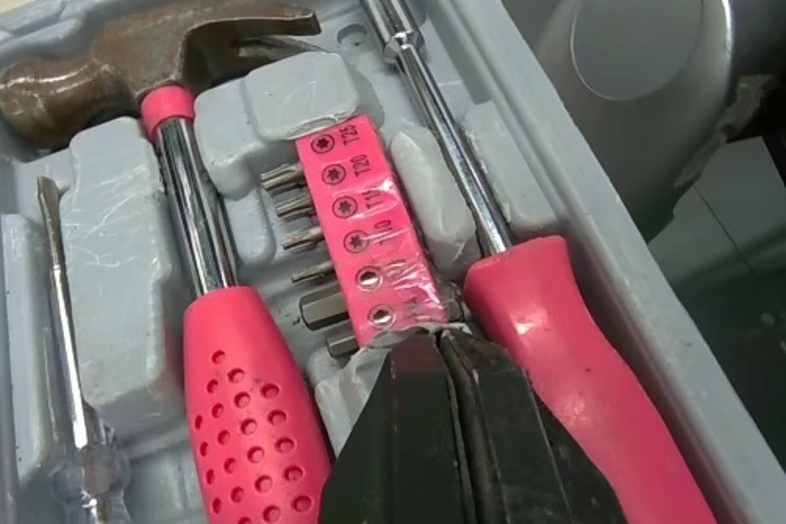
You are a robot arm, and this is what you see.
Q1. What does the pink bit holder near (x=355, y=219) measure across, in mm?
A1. 15mm

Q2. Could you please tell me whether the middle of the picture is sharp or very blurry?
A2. Fairly sharp

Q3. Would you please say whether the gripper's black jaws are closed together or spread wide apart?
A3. Closed together

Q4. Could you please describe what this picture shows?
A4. A gripper with black jaws is over a grey moulded tool case holding a hammer, screwdrivers and a pink strip of driver bits.

